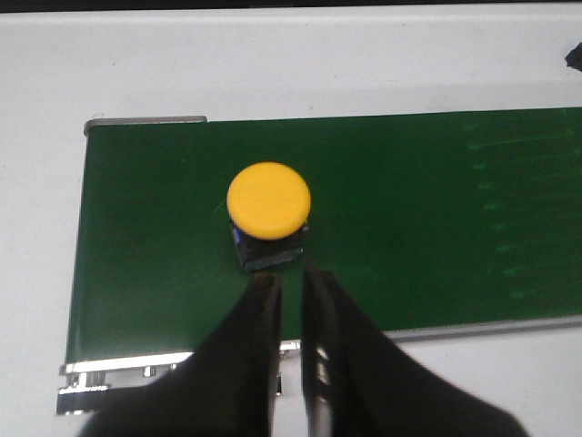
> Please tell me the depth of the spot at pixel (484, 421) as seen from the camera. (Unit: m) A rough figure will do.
0.06 metres
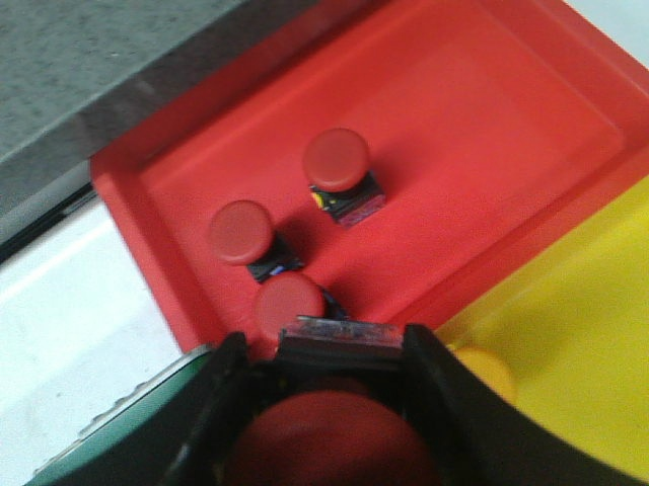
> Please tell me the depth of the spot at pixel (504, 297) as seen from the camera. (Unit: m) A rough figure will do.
0.30 metres
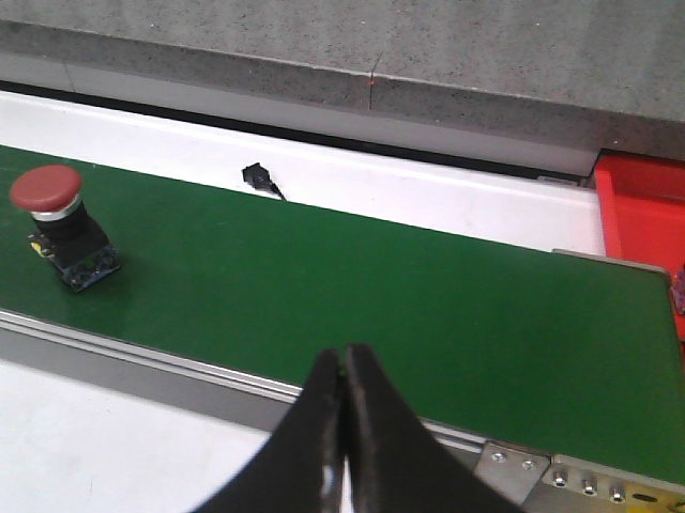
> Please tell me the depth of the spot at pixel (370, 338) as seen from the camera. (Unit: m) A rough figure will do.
0.32 metres
